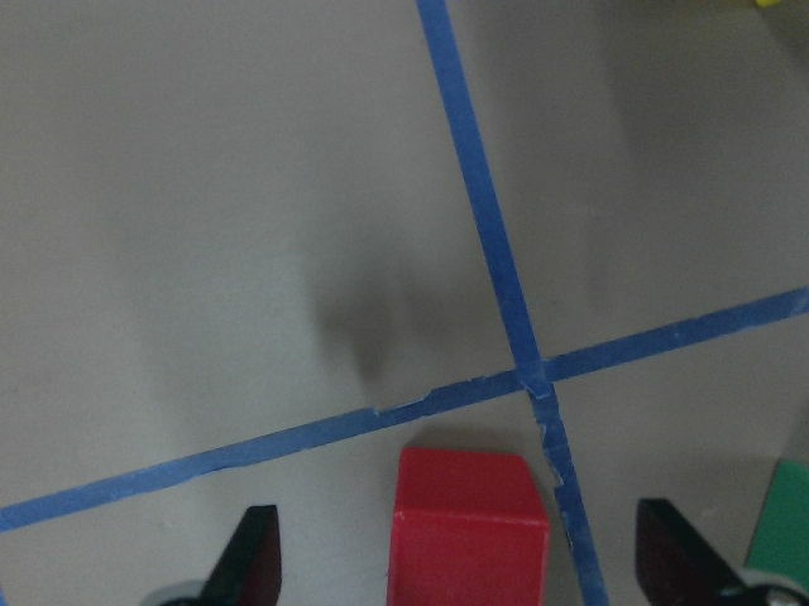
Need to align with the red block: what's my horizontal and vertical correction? right: 0.5 cm; down: 0.3 cm
